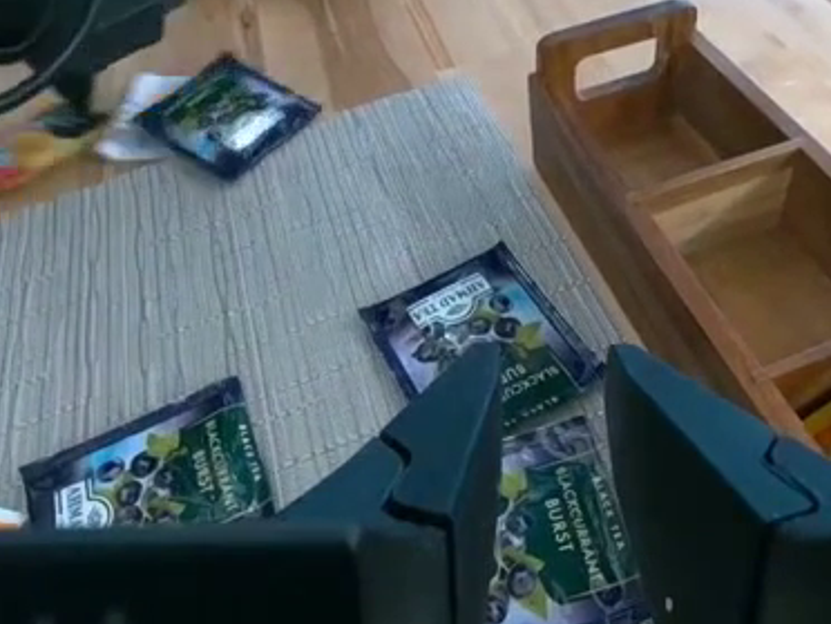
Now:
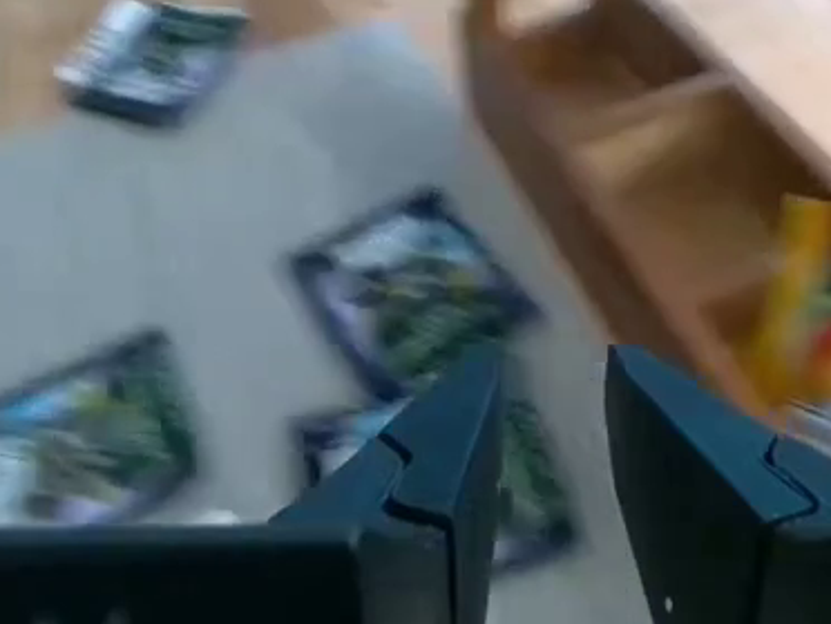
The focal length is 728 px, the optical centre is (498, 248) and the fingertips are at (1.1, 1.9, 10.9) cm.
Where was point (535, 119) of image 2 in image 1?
[603, 183]
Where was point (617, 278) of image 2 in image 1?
[688, 346]
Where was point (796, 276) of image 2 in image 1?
out of view
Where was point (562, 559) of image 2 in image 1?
out of view
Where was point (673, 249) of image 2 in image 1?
[745, 317]
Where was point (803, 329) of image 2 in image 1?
out of view
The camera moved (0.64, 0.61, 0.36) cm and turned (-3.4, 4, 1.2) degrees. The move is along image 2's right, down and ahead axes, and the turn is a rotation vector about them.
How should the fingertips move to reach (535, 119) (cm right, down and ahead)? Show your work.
In image 1: (603, 183)
Lens distortion: small
Without the rotation = (603, 183) rotated by (3.4, -4, -1.2) degrees = (550, 138)
Disparity in y = 138 - 119 = 19 px
Pixels from centre = 138 - 248 = -110 px
Depth = (focal length * move down - pixels from centre * move ahead) / disparity = (728 * 0.61 - (-110) * 0.36) / 19 = (444.08 - (-39.6)) / 19 = 483.68 / 19 = 25.5 cm
Right of the camera = (x - centre x) * depth / focal length = (535 - 498) * 25.5 / 728 = 1.3 cm
Down from the camera = (y - centre y) * depth / focal length = (119 - 248) * 25.5 / 728 = -4.5 cm
From the fingertips = (right, down, depth) - fingertips = (1.3, -4.5, 25.5) - (1.1, 1.9, 10.9) = (0.2, -6.4, 14.6) cm
Between the fingers? no
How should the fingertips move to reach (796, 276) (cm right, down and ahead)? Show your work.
In image 1: out of view, so can't triangulate
Estimated depth: about 20.1 cm
Right of the camera = (x - centre x) * depth / focal length = (796 - 498) * 20.1 / 728 = 8.2 cm
Down from the camera = (y - centre y) * depth / focal length = (276 - 248) * 20.1 / 728 = 0.8 cm
From the fingertips = (right, down, depth) - fingertips = (8.2, 0.8, 20.1) - (1.1, 1.9, 10.9) = (7.1, -1.1, 9.2) cm
Between the fingers? no
